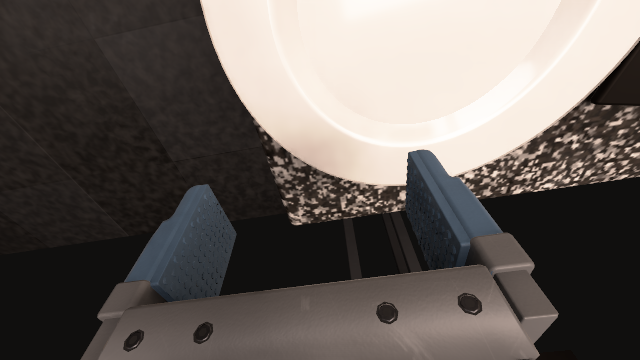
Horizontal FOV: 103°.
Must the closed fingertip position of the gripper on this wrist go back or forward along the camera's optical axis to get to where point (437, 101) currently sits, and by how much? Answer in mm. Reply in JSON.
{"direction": "forward", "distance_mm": 59}

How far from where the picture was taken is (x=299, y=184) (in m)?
0.24

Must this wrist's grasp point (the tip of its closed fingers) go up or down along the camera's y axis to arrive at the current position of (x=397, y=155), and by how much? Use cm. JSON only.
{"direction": "up", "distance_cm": 2.9}

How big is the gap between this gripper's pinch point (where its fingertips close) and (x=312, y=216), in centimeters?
14.1

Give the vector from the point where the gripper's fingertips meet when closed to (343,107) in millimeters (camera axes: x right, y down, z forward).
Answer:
(21, -62, 58)

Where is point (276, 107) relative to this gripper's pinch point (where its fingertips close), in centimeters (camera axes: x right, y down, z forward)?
(-2.6, -5.9, 4.6)

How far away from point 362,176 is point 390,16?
0.11 m

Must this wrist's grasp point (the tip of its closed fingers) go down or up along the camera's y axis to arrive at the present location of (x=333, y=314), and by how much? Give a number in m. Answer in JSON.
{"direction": "down", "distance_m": 0.022}

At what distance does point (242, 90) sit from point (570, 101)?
22.7 centimetres

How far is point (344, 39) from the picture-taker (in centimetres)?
16.3

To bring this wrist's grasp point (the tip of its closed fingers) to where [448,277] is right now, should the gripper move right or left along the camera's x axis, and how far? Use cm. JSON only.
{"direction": "right", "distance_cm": 3.4}

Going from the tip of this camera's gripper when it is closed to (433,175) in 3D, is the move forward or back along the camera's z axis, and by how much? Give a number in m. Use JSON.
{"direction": "back", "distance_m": 0.032}

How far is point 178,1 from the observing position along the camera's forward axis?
3.108 ft

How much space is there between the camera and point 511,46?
0.552ft

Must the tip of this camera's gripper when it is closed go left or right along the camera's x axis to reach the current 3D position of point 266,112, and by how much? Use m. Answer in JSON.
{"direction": "left", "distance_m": 0.033}

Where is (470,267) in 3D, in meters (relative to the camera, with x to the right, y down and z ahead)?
(0.036, 0.021, 0.062)

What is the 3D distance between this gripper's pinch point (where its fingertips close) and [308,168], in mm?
101

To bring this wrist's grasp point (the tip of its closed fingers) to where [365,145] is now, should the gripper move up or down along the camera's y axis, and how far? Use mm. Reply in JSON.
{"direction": "up", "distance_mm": 36}

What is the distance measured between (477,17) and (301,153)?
0.14m

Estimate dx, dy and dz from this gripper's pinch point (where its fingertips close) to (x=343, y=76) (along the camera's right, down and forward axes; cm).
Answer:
(2.0, -8.0, 4.6)
